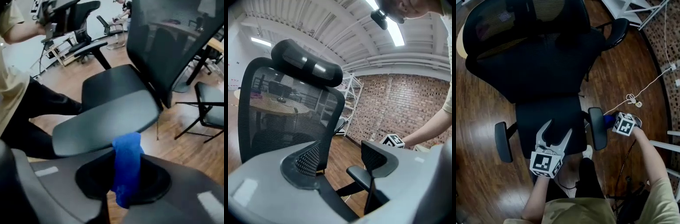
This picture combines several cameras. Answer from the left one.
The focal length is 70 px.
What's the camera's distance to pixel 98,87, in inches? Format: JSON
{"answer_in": 20.8}
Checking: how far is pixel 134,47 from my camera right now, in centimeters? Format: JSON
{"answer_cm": 32.4}
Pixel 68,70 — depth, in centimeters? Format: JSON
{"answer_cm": 206.4}
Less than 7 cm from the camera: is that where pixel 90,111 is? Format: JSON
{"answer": false}
